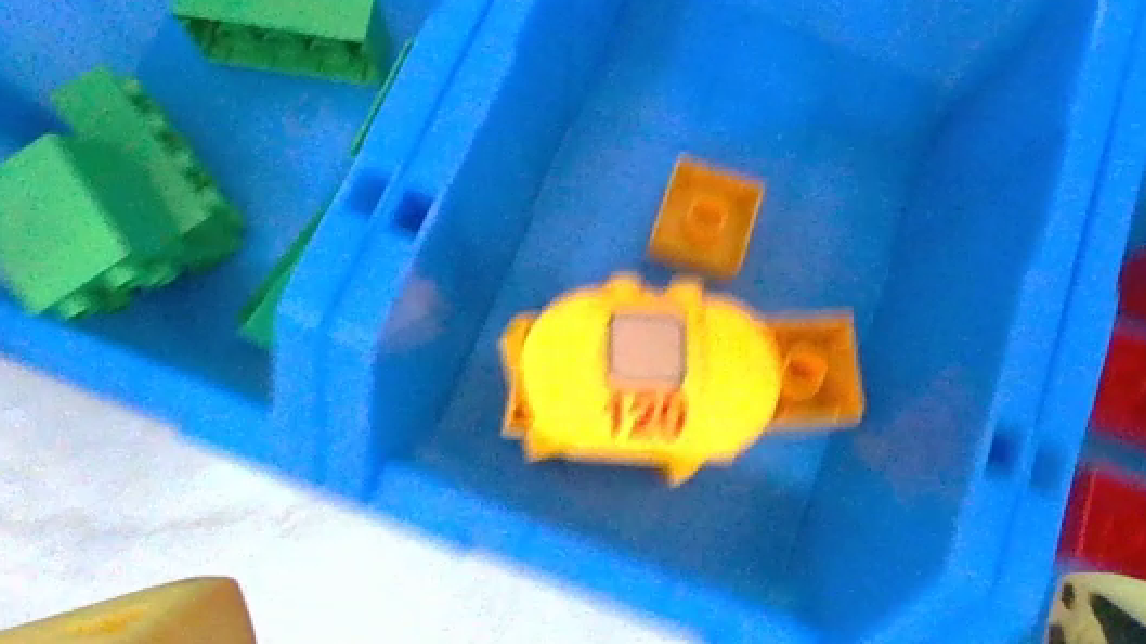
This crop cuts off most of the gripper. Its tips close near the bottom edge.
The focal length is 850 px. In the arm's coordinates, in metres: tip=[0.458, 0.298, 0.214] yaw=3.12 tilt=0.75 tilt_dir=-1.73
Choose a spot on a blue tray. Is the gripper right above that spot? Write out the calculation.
Blue tray: pixel (603, 562)
Spot straight below the gripper: (582, 581)
Offset right in the picture: about 0.005 m
Offset up in the picture: about 0.005 m
Picture right, in the arm's axes = (cos(yaw), sin(yaw)) = (cos(3.12), sin(3.12)) = (-1.000, 0.022)
Picture up, in the arm's axes = (-sin(yaw), cos(yaw)) = (-0.022, -1.000)
Move = offset right * picture right + offset up * picture up = 0.005 * (-1.000, 0.022) + 0.005 * (-0.022, -1.000) = (-0.005, -0.005) m
Goal = tip + move = (0.458, 0.298) + (-0.005, -0.005) = (0.453, 0.293) m
Distance to move = sqrt((-0.005)^2 + (-0.005)^2) = 0.007 m
Lined up (within 0.02 m)? 0.007 < 0.02, so yes
